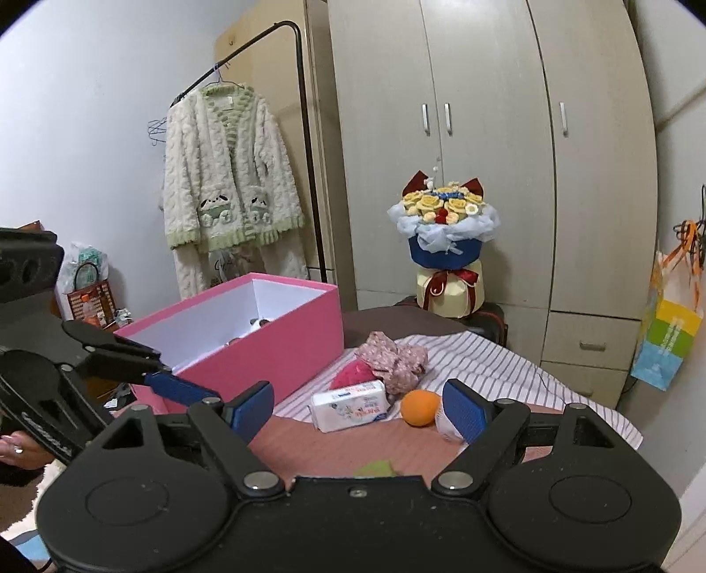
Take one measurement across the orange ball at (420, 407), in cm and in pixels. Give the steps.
Physical size ≈ 4.0 cm
Edges: (420, 389), (420, 426)
Apparent size = 426 - 389 = 37 px
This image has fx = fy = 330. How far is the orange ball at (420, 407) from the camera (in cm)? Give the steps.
Distance from the camera = focal length × physical size / apparent size = 330 × 4.0 / 37 = 35.7 cm
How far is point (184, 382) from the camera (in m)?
0.208
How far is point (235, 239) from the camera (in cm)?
111.5
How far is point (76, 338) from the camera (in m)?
0.171
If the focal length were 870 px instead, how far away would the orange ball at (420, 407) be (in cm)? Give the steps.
Distance from the camera = focal length × physical size / apparent size = 870 × 4.0 / 37 = 94.1 cm
